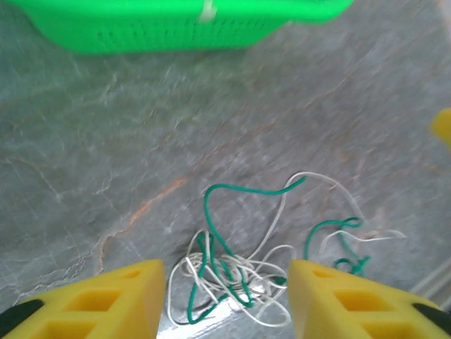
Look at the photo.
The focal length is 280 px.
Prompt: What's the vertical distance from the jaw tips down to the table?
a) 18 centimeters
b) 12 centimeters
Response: b

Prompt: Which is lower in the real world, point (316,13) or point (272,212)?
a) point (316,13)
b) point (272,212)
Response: b

